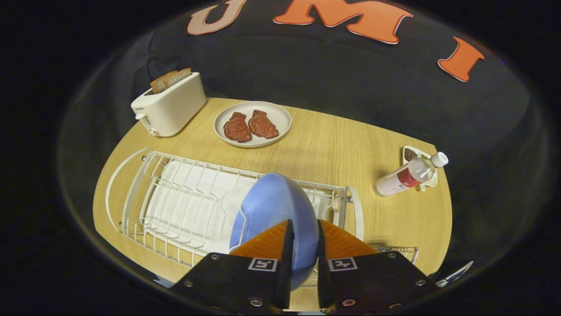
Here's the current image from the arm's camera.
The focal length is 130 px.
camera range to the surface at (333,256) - 0.063 metres
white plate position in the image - (279,114)
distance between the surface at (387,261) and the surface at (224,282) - 0.094 metres
